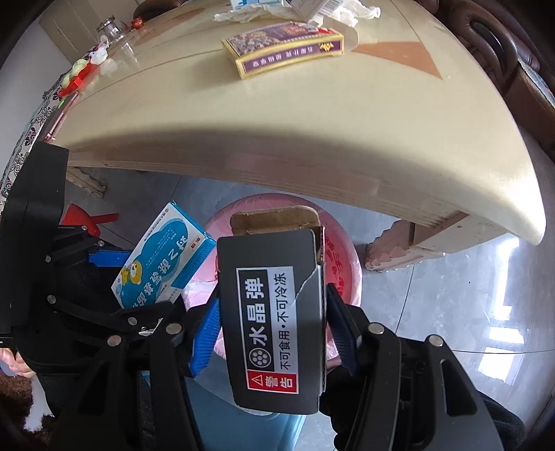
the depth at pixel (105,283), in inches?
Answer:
8.1
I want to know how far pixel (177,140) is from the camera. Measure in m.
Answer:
0.138
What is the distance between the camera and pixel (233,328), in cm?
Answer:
9.4
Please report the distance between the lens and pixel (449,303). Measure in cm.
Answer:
44.1
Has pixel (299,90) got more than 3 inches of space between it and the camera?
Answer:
Yes.
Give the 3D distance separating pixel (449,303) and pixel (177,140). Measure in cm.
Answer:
71.0
